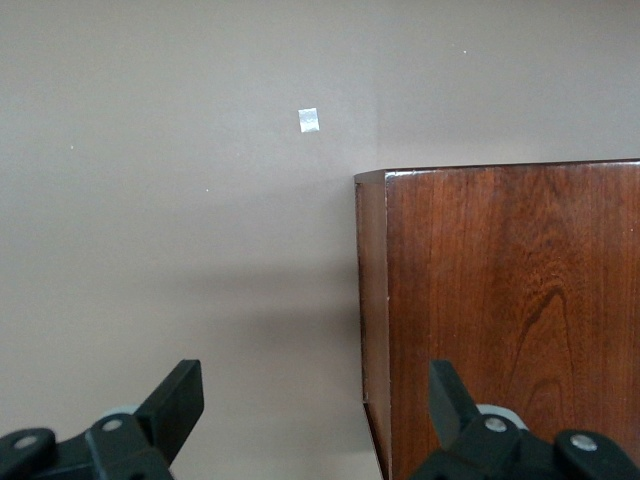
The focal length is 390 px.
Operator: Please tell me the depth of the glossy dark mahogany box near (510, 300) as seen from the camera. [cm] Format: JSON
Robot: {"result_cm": 35.2}
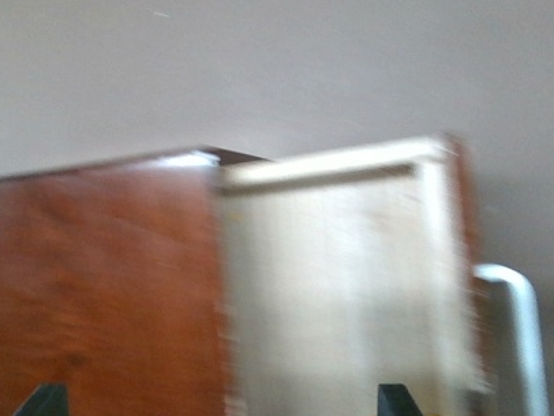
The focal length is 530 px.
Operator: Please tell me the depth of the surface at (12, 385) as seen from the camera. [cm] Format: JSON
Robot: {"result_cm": 32.2}
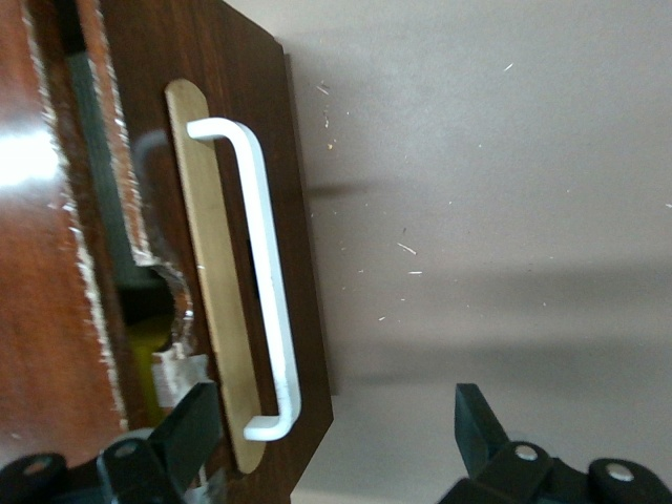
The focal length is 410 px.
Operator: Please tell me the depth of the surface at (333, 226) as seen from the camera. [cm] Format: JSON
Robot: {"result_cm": 34.7}
